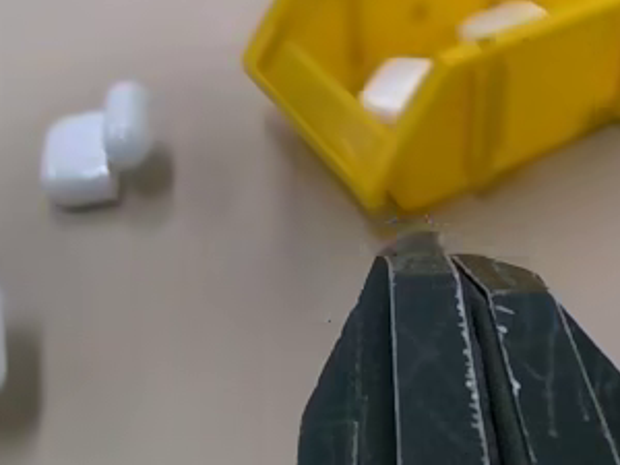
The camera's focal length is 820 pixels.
Q: Estimate how far the spot at [215, 201] lies from the spot at [133, 352] in the physical scene. (in inches) Reply in plain English.
A: They're about 3.2 inches apart.
Q: which of the spot at [60, 143] and the spot at [133, 352] does the camera see from farther away
Reply in plain English.
A: The spot at [60, 143], by depth.
Q: What's the range from the camera to the spot at [412, 426] in inches? Reply in plain English.
A: Depth: 2.4 inches.
